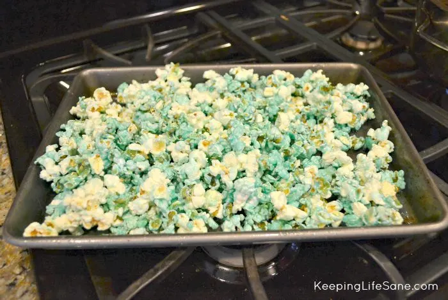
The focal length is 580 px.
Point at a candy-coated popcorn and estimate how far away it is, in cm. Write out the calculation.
Location: (221, 158)
Edges: (36, 163), (392, 150)
Size in the image = √((392 - 36)² + (163 - 150)²) = 356 px
Real size ≈ 39.0 cm
Distance from the camera = focal length · real size / size in the image = 580 · 39.0 / 356 = 63.5 cm
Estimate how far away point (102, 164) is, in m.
0.63
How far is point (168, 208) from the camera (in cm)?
59.7
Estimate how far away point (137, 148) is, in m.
0.64
